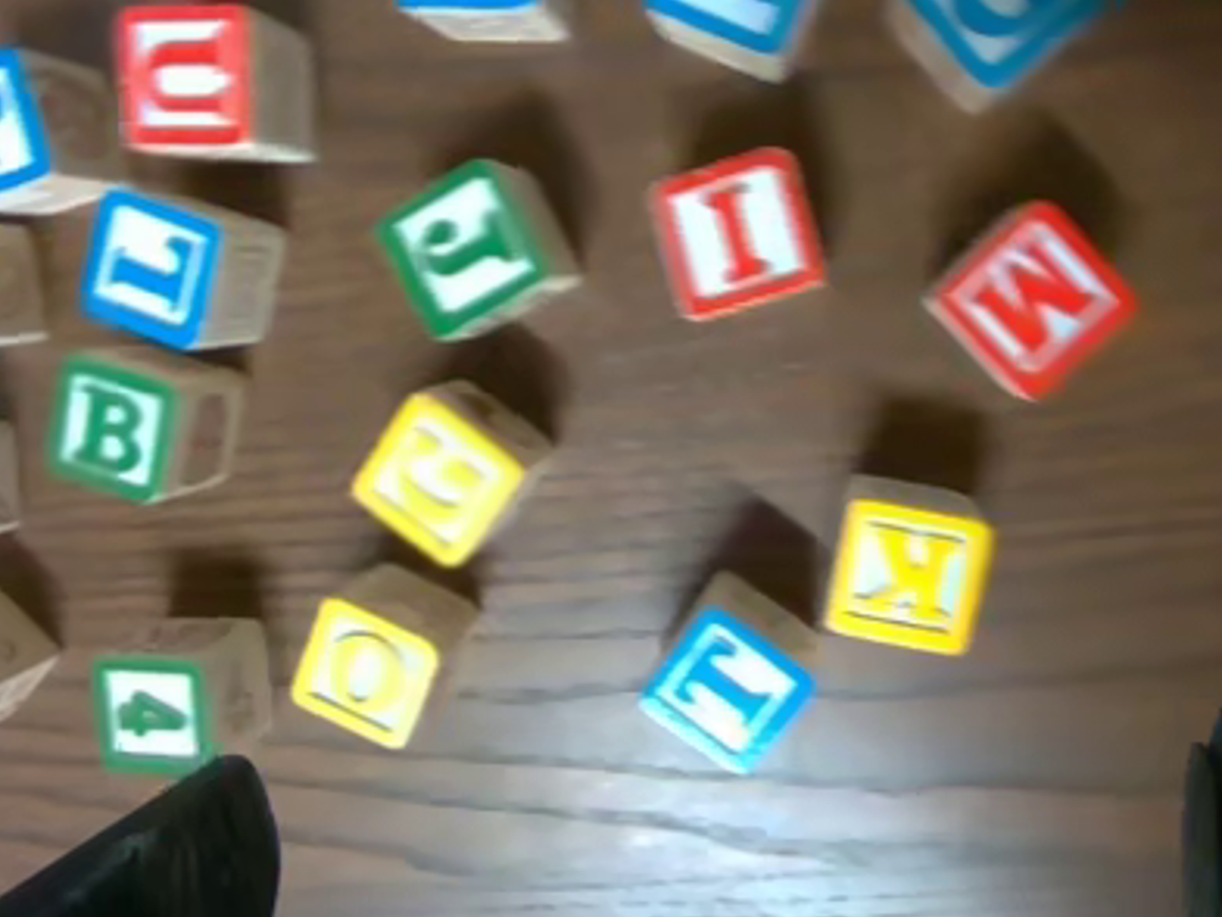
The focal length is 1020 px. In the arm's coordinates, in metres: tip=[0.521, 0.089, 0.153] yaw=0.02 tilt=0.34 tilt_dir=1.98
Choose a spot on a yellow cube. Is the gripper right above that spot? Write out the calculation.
Yellow cube: pixel (914, 553)
Where the gripper would land: (794, 521)
Error right in the image ≈ 0.028 m
Error up in the image ≈ -0.001 m
Image right, in the arm's axes = (cos(yaw), sin(yaw)) = (cos(0.02), sin(0.02)) = (1.000, 0.020)
Image up, in the arm's axes = (-sin(yaw), cos(yaw)) = (-0.020, 1.000)
Move = error right · image right + error up · image up = 0.028 · (1.000, 0.020) + (-0.001) · (-0.020, 1.000) = (0.028, 0.000) m
Goal = tip + move = (0.521, 0.089) + (0.028, 0.000) = (0.549, 0.089) m
Distance to move = √(0.028² + 0.000²) = 0.028 m
Lined up (within 0.02 m)? 0.028 ≥ 0.02, so no
